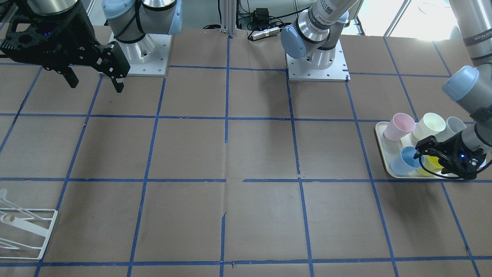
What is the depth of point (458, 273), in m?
0.748
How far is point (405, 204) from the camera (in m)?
0.837
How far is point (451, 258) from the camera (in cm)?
76.7
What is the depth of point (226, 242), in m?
0.761
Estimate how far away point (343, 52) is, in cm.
115.5
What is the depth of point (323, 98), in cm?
104.0
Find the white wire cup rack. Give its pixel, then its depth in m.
(33, 228), 0.691 m
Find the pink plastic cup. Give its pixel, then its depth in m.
(401, 124), 0.937 m
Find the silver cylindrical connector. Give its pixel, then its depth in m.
(265, 33), 1.179 m
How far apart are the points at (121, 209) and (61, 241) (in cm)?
16.9
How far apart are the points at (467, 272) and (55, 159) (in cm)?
127.6
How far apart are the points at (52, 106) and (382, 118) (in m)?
1.202
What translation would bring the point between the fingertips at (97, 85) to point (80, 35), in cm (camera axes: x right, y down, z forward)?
3.9, -5.4, -11.7
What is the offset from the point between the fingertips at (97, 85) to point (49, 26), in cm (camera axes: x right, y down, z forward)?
1.3, -5.6, -14.8
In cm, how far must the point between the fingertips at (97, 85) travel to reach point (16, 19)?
17.5
